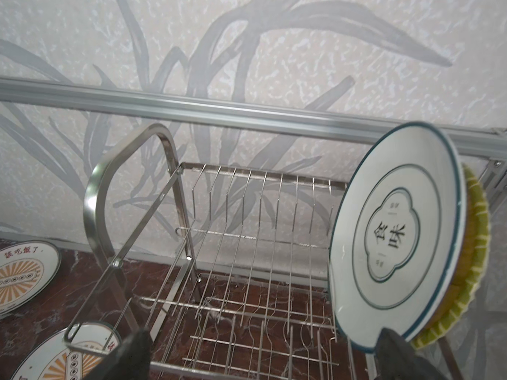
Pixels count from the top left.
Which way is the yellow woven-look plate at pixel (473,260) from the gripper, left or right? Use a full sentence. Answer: To grasp the yellow woven-look plate at pixel (473,260), the jaws have to slide right.
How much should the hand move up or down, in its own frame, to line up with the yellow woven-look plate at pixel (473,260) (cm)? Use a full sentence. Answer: The up/down offset of the yellow woven-look plate at pixel (473,260) from the tool axis, in the tool frame, is 2.4 centimetres down.
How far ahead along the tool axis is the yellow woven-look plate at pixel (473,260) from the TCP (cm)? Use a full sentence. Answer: For the fingertips to be even with the yellow woven-look plate at pixel (473,260), the arm must advance 7.1 centimetres.
